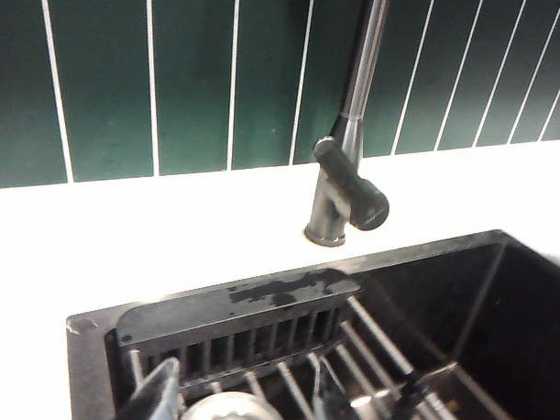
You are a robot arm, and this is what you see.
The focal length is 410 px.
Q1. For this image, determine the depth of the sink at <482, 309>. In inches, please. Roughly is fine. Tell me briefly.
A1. The depth is 21 inches.

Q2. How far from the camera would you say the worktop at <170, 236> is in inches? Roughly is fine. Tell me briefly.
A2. 17 inches.

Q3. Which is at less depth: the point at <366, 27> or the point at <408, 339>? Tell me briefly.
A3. The point at <366, 27> is closer.

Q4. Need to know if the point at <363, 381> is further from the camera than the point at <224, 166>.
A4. Nope.

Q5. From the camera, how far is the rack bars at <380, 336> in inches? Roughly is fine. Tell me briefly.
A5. The rack bars at <380, 336> sits about 14 inches away.

